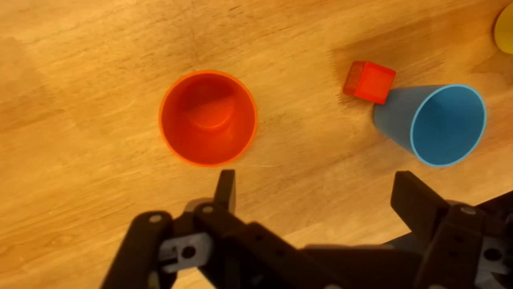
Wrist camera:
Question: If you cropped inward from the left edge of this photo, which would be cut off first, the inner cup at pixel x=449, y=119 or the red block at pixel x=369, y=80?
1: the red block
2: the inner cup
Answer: 1

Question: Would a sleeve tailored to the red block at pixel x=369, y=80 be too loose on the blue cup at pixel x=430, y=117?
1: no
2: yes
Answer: 1

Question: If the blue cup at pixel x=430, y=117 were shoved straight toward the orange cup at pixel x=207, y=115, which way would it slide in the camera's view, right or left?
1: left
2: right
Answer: 1

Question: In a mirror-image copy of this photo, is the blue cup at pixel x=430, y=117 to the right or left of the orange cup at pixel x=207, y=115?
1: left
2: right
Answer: 1

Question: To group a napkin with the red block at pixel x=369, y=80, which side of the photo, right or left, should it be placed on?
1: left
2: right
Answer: 2

